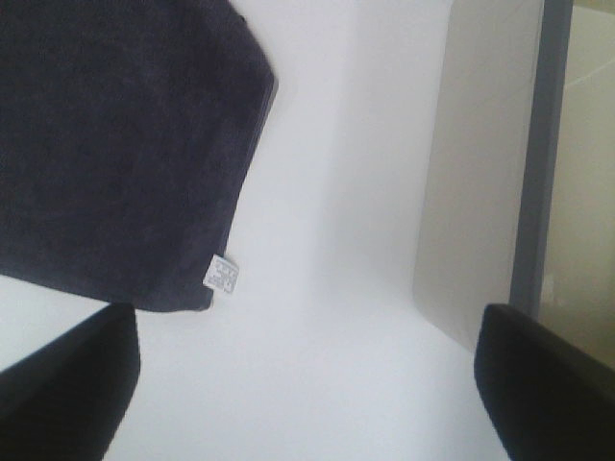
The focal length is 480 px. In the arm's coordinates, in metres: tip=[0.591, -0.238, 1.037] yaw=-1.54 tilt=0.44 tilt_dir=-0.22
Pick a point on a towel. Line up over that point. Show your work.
Towel: at (116, 144)
Where the gripper would land: (262, 272)
Offset right in the image ≈ -0.113 m
Offset up in the image ≈ 0.100 m
Image right, in the arm's axes = (cos(yaw), sin(yaw)) = (cos(-1.54), sin(-1.54)) = (0.031, -1.000)
Image up, in the arm's axes = (-sin(yaw), cos(yaw)) = (1.000, 0.031)
Move = offset right × image right + offset up × image up = -0.113 × (0.031, -1.000) + 0.100 × (1.000, 0.031) = (0.096, 0.116) m
New position = tip + move = (0.591, -0.238) + (0.096, 0.116) = (0.687, -0.122) m
Length of the move = √(0.096² + 0.116²) = 0.151 m
Lined up to begin with (within 0.02 m)? 0.151 ≥ 0.02, so no
